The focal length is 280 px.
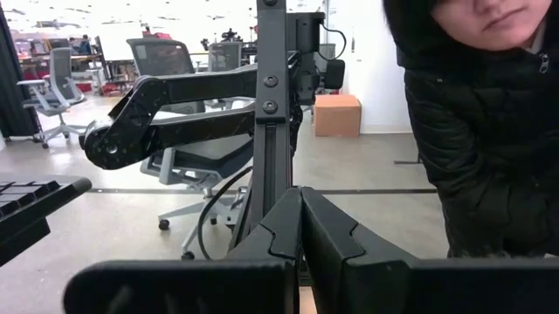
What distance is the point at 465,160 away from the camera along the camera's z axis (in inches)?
16.57

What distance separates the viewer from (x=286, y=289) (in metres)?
0.034

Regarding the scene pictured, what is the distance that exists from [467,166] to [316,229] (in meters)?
0.436

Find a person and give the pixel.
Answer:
(480, 122)

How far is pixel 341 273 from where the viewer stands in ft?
0.197

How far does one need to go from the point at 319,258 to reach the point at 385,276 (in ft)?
0.120

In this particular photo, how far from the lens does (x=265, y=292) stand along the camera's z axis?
34 millimetres

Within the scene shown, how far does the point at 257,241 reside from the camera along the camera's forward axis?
6.6cm

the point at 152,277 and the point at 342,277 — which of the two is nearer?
the point at 152,277

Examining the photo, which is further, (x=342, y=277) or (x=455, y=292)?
(x=342, y=277)

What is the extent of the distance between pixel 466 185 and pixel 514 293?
467mm

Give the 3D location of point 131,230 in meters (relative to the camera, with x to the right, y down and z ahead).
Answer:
(-0.859, 0.420, 1.628)

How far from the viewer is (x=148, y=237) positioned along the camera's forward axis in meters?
1.554

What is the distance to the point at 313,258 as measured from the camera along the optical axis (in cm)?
8.5

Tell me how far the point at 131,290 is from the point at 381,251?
48 mm

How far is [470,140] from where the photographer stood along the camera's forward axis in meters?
0.418

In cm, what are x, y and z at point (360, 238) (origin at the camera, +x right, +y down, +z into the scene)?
(1.9, 1.9, 6.6)
